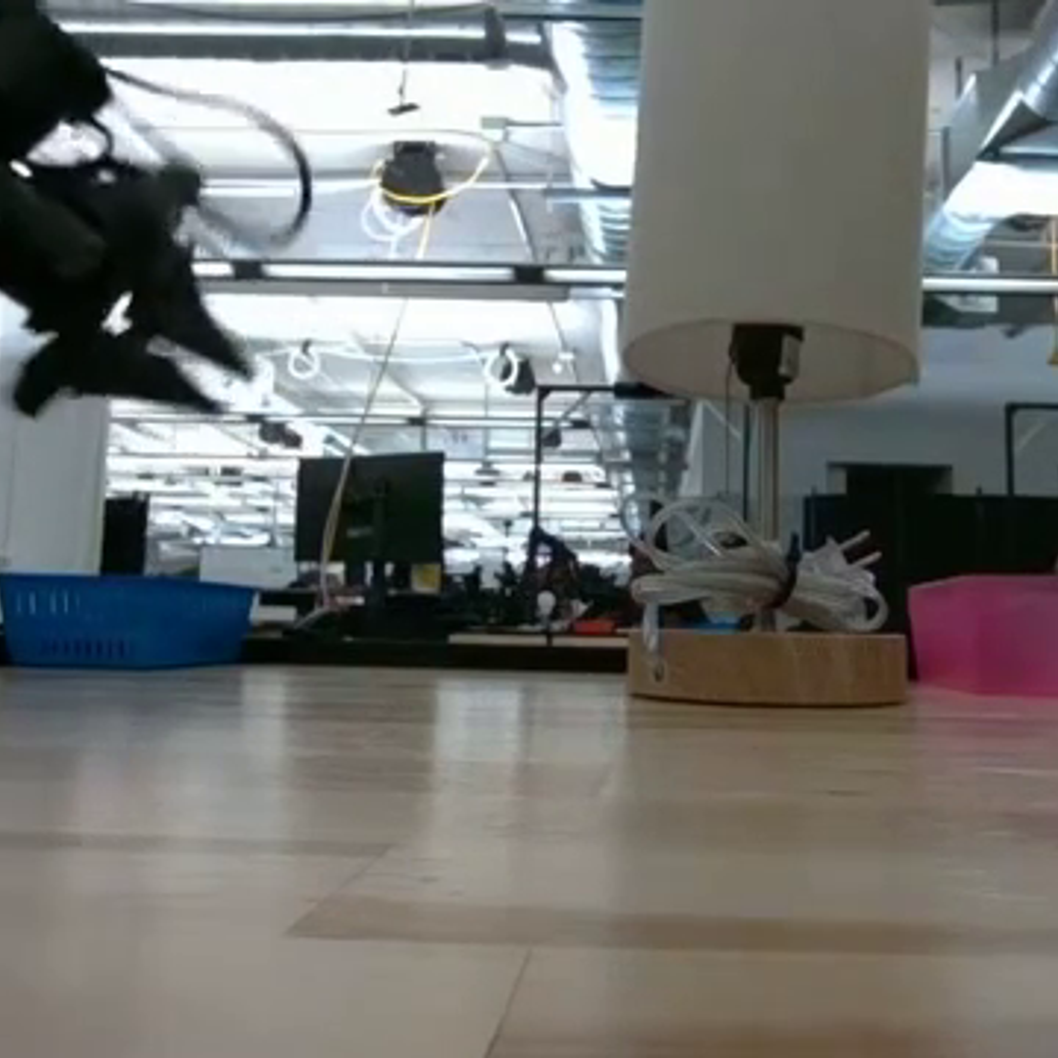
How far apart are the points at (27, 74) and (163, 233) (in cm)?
13.5
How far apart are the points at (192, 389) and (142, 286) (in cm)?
8.0
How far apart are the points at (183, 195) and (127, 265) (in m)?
0.044
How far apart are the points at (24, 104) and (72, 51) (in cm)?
4.2
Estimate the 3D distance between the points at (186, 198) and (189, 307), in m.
0.070
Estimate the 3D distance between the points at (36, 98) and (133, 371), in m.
0.145
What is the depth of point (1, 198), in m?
0.476
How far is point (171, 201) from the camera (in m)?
0.467
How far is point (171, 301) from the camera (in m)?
0.520
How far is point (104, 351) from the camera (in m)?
0.538
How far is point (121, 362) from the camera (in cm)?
54.2
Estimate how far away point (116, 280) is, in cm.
50.2
